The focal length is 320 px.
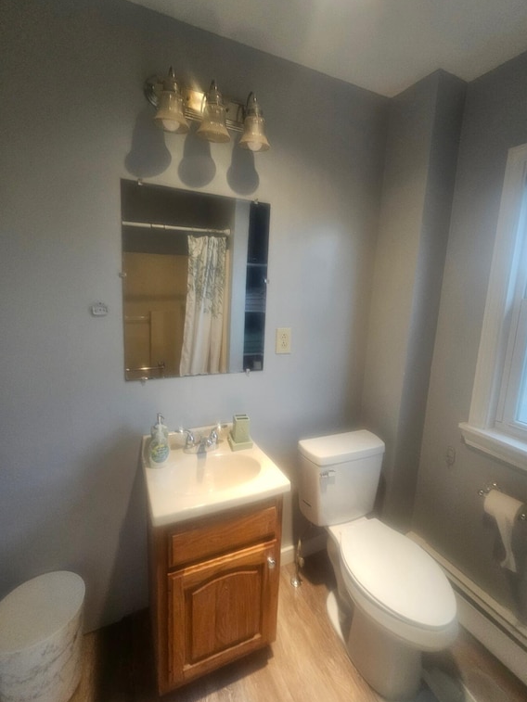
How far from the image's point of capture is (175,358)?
4.38 feet

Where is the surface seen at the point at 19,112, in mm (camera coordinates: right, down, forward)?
(-763, -750, 970)

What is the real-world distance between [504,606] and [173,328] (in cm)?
181

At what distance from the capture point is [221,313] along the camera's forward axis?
1405mm

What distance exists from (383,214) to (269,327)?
2.79 ft

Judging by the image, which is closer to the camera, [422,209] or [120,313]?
[120,313]

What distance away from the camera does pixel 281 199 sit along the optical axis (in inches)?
54.7

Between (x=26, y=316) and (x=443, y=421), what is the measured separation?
1830mm

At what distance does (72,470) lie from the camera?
4.05 feet

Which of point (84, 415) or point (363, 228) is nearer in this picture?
point (84, 415)

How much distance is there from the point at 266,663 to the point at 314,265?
5.53 ft

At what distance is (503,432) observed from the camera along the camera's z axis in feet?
4.59

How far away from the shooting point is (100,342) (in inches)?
46.9

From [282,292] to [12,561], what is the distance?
4.84 ft

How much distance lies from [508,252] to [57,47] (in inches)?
70.6

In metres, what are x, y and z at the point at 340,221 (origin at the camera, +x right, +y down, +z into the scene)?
(0.38, -0.65, 1.54)

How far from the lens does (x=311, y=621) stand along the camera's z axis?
148cm

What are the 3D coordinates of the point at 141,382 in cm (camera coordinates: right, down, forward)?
(-49, 12, 129)

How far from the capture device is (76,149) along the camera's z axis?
3.44ft

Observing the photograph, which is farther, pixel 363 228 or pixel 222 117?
pixel 363 228

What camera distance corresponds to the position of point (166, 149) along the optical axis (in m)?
1.17
